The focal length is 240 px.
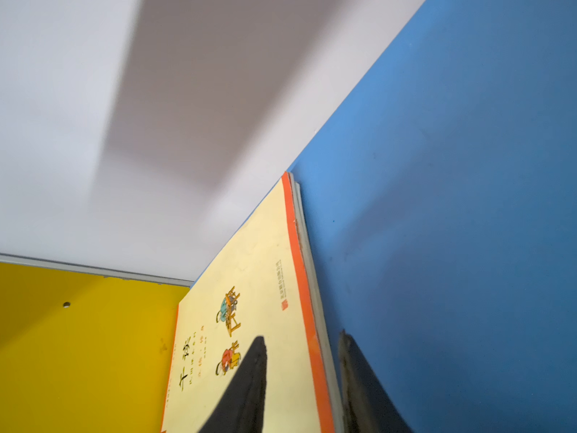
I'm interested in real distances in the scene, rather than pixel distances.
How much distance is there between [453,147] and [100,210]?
0.557m

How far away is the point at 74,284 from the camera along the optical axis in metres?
0.291

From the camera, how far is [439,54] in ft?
0.381

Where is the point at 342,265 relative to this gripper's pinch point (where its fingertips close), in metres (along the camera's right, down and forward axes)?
(0.025, -0.023, 0.040)

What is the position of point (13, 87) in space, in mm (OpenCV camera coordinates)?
(-336, -147, 308)

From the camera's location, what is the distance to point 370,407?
0.202 feet

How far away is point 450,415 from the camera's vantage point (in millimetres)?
80

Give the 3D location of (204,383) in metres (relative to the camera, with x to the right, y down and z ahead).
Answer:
(-0.073, 0.136, 0.219)

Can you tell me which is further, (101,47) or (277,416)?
(101,47)

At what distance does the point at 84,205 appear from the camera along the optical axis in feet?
1.492

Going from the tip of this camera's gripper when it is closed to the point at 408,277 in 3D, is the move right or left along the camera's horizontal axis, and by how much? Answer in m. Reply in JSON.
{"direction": "right", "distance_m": 0.047}

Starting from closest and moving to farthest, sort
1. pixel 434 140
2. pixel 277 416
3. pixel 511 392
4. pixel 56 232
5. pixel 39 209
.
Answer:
pixel 511 392 → pixel 434 140 → pixel 277 416 → pixel 39 209 → pixel 56 232

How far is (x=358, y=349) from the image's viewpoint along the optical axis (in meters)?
0.084

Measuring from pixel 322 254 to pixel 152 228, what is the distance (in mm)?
476

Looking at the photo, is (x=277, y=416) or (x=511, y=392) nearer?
(x=511, y=392)

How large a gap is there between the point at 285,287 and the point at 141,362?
239mm

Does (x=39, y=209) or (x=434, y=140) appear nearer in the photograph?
(x=434, y=140)

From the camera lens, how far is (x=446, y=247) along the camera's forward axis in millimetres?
93

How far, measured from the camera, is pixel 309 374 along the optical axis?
0.408 ft

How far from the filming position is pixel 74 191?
430 mm

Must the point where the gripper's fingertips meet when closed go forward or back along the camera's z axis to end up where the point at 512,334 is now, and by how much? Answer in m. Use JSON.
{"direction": "back", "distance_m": 0.025}

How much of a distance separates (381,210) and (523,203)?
0.055 m

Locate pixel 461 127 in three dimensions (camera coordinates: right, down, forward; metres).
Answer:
(0.074, -0.035, 0.099)

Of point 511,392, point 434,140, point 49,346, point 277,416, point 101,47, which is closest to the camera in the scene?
point 511,392

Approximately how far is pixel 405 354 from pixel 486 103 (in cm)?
10.0

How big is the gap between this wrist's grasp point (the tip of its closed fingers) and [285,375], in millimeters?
55
